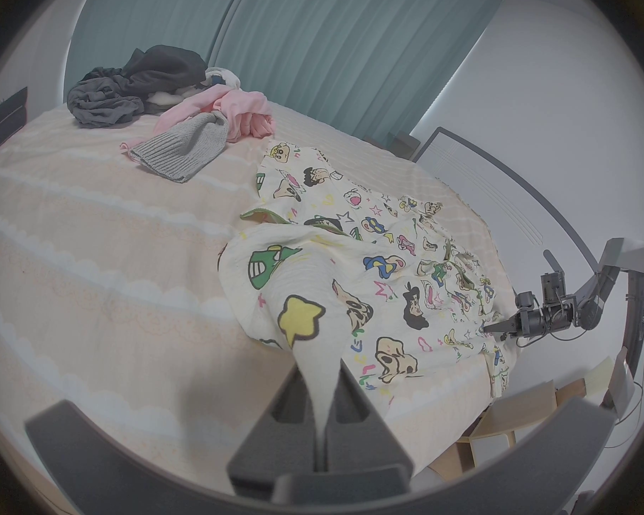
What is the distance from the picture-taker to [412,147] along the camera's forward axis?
1.35 meters

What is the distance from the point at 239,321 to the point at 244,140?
344 millimetres

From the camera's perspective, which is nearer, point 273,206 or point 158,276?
point 158,276

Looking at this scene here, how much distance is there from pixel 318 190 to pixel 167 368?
28.5cm

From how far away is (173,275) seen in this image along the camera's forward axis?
0.11 m

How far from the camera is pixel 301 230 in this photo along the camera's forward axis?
0.495 feet

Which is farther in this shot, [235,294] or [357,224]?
[357,224]

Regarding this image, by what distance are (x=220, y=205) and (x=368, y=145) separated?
3.951 ft

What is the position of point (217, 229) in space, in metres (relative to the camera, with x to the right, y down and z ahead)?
(-0.098, -0.026, 0.157)

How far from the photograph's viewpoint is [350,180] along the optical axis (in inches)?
16.69

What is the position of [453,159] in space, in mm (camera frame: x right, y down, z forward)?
(925, -682, 1026)

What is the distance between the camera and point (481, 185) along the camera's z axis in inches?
33.34

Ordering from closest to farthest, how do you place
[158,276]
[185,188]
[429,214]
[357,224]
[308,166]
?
[158,276] < [185,188] < [357,224] < [308,166] < [429,214]

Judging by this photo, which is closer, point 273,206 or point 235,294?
point 235,294

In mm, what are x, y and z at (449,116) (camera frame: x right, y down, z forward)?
(1021, -1118, 1053)

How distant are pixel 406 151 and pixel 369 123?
413 mm

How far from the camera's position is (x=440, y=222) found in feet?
1.91

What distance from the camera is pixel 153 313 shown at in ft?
0.30

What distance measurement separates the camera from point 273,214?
0.18 meters

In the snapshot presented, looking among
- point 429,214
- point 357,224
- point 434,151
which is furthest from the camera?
point 434,151

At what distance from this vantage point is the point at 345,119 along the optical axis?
128.5 cm

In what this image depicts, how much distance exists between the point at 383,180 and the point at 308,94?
110.2 cm

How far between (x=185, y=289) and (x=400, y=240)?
29.6 centimetres
